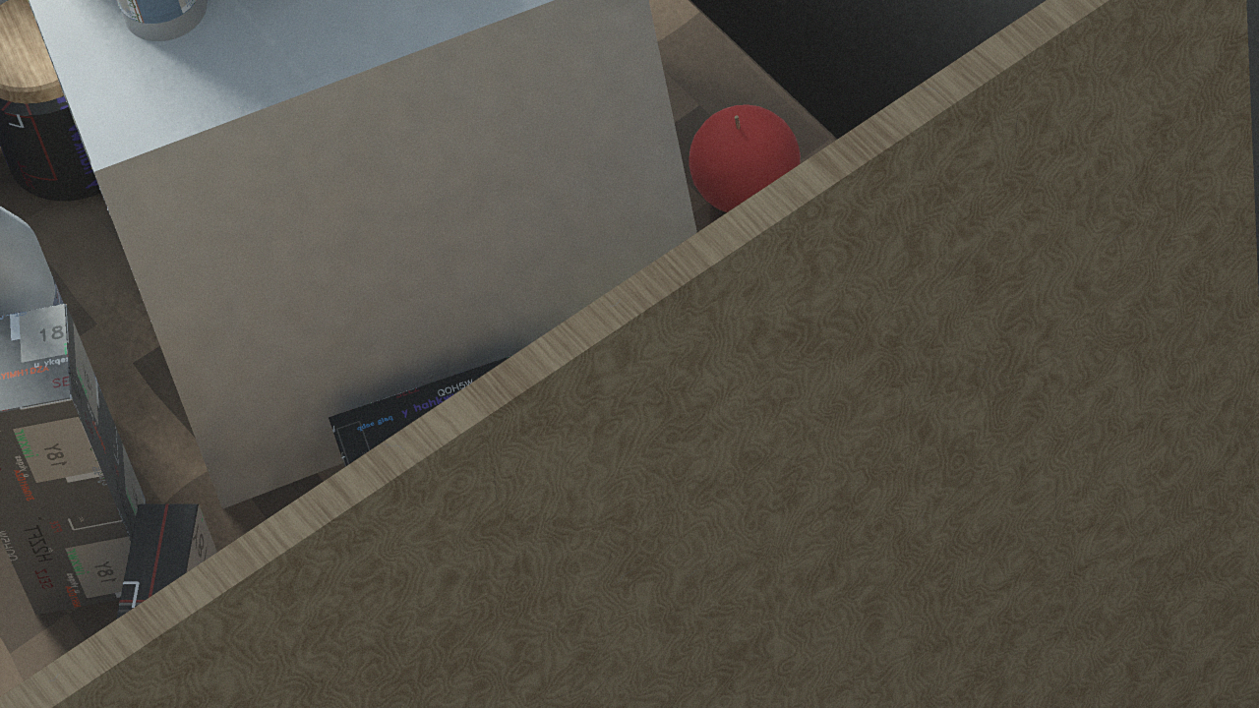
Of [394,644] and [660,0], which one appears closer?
[394,644]

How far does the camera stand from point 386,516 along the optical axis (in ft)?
6.375

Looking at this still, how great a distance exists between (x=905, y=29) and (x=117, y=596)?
1.012 m

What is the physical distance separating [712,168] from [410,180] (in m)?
0.260

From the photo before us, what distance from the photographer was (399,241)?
2450mm

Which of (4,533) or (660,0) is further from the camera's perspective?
(660,0)

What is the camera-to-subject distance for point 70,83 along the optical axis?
92.95 inches

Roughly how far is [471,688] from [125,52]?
0.481m

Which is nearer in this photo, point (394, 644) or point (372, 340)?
point (394, 644)

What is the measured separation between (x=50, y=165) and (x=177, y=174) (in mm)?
373

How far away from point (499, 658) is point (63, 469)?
0.454 m

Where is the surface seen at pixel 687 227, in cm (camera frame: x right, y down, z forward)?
(3.4, -7.4, 253.1)

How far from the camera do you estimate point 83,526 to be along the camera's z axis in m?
2.484

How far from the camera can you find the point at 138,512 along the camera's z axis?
2467 mm

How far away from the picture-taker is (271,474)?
2566 mm

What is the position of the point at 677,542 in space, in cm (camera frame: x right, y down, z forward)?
(2.3, 9.1, 210.3)

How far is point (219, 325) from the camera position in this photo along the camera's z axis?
245.0cm

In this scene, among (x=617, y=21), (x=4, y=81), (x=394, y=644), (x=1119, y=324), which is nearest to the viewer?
(x=394, y=644)

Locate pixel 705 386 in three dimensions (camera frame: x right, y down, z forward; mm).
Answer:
(36, 15, 2033)

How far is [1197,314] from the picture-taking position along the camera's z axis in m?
2.270

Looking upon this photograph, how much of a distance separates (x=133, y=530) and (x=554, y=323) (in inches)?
11.03

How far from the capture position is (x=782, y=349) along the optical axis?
6.735 ft

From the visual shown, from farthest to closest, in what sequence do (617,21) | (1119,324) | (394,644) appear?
1. (617,21)
2. (1119,324)
3. (394,644)
